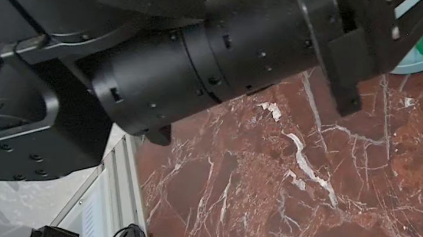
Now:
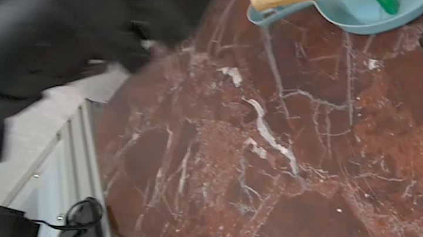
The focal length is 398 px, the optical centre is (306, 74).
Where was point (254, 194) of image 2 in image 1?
[294, 225]
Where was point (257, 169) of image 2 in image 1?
[296, 200]
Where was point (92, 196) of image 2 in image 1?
[135, 223]
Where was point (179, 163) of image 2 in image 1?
[220, 193]
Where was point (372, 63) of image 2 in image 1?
[407, 102]
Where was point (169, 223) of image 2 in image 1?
out of view
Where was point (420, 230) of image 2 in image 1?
out of view
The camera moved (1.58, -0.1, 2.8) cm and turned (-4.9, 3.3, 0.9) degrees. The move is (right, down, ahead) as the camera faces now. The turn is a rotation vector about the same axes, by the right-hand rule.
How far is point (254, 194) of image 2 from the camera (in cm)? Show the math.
Same point in image 1: (294, 225)
Lens distortion: small, but non-square pixels can throw off triangulation
Estimated depth: about 37.8 cm
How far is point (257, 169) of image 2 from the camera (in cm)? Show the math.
Same point in image 1: (296, 200)
Lens distortion: small, but non-square pixels can throw off triangulation
Estimated depth: about 39.1 cm
